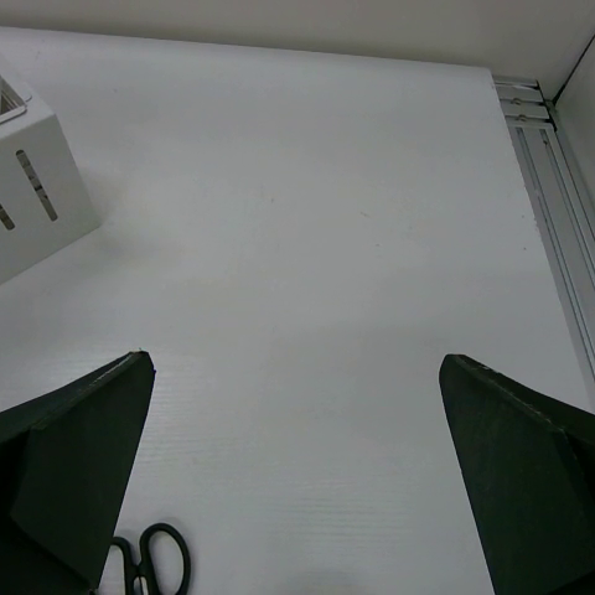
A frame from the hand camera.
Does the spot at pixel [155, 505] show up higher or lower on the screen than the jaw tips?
The spot at pixel [155, 505] is lower in the photo.
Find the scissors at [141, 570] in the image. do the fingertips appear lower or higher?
The fingertips are higher in the image.
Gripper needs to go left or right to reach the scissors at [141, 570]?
Left, that's it.
